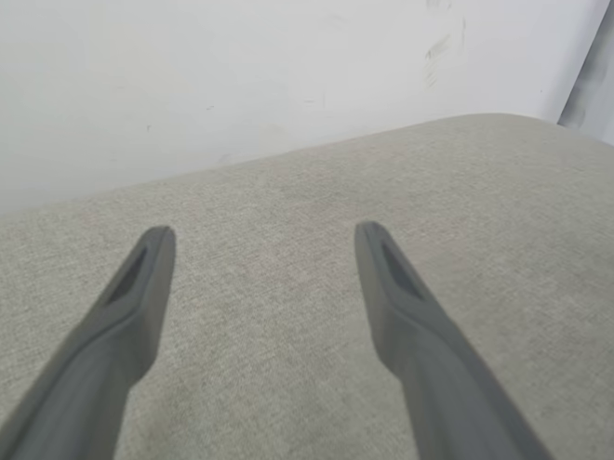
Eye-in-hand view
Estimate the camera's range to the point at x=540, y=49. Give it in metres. 0.81 metres
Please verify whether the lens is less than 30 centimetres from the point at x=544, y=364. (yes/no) yes
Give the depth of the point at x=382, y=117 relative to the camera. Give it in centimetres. 66 centimetres
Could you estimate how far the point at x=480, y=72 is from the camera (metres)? 0.74 metres
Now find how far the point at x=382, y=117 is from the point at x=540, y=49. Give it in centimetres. 38 centimetres
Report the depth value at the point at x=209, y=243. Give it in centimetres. 24 centimetres
